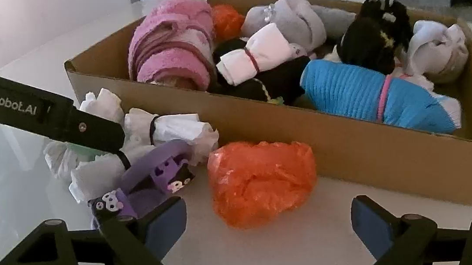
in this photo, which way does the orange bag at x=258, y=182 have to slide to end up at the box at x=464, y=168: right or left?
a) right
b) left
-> a)
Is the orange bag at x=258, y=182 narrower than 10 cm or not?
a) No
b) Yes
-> b)
